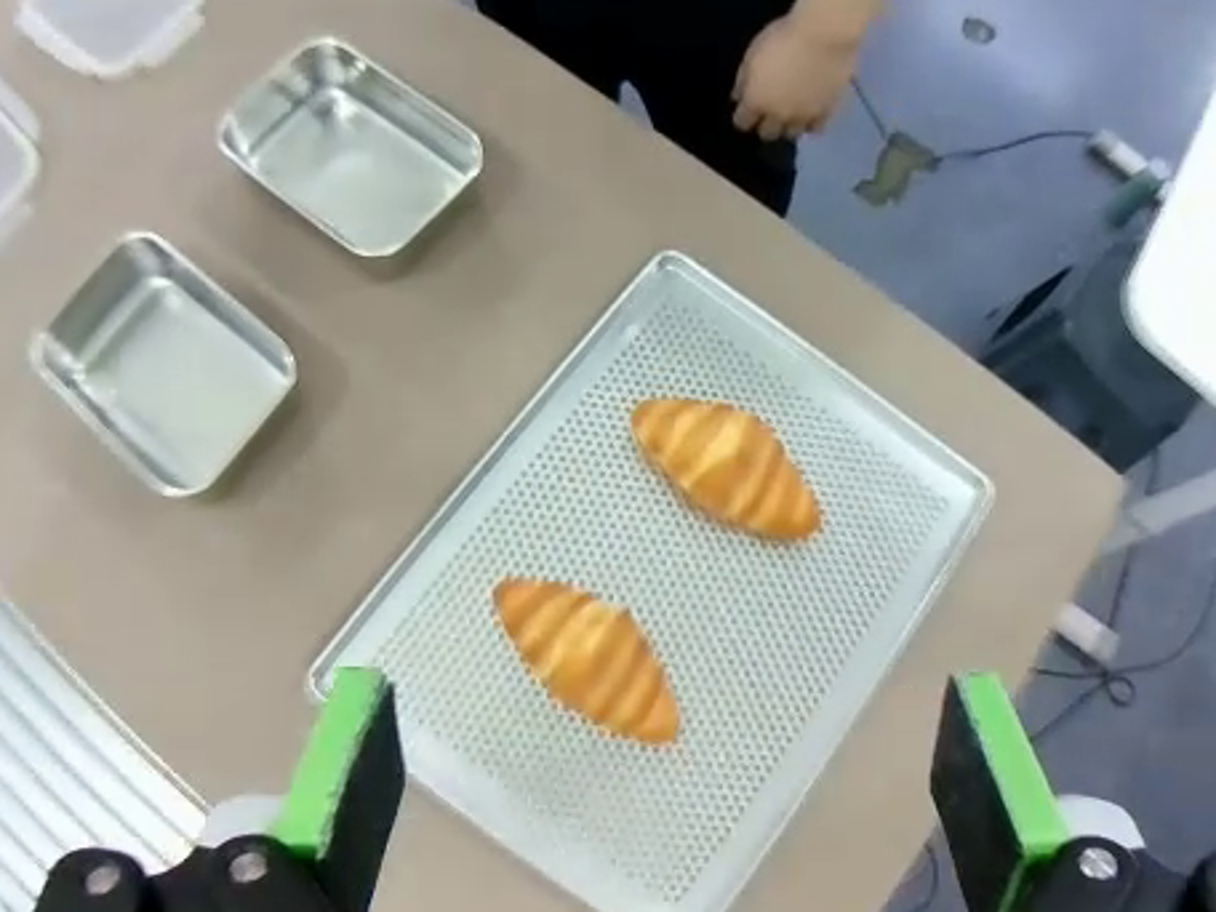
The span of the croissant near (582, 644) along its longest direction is 140 millimeters.
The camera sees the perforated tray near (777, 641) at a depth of 639 millimeters.
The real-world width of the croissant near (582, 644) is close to 68 millimeters.
